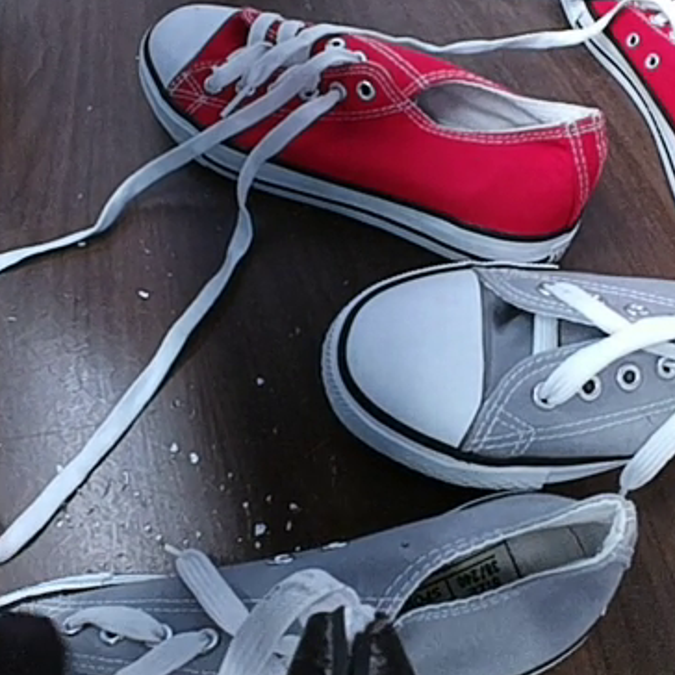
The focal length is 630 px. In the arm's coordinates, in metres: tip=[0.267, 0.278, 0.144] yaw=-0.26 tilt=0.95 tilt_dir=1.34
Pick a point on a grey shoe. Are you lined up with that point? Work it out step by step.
Grey shoe: pixel (494, 585)
Going straight down, the gripper lands at: (368, 638)
Gap right in the image ≈ 0.039 m
Gap up in the image ≈ 0.014 m
Image right, in the arm's axes = (cos(yaw), sin(yaw)) = (cos(-0.26), sin(-0.26)) = (0.966, -0.257)
Image up, in the arm's axes = (-sin(yaw), cos(yaw)) = (0.257, 0.966)
Move = gap right · image right + gap up · image up = 0.039 · (0.966, -0.257) + 0.014 · (0.257, 0.966) = (0.041, 0.004) m
Target = tip + move = (0.267, 0.278) + (0.041, 0.004) = (0.308, 0.282) m
Length of the move = √(0.041² + 0.004²) = 0.041 m
Lined up (within 0.02 m)? 0.041 ≥ 0.02, so no
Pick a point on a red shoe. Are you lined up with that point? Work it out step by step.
Red shoe: pixel (470, 167)
Going straight down, the gripper lands at: (368, 638)
Gap right in the image ≈ 0.046 m
Gap up in the image ≈ 0.174 m
Image right, in the arm's axes = (cos(yaw), sin(yaw)) = (cos(-0.26), sin(-0.26)) = (0.966, -0.257)
Image up, in the arm's axes = (-sin(yaw), cos(yaw)) = (0.257, 0.966)
Move = gap right · image right + gap up · image up = 0.046 · (0.966, -0.257) + 0.174 · (0.257, 0.966) = (0.089, 0.156) m
Target = tip + move = (0.267, 0.278) + (0.089, 0.156) = (0.356, 0.434) m
Length of the move = √(0.089² + 0.156²) = 0.180 m
Lined up (within 0.02 m)? 0.180 ≥ 0.02, so no
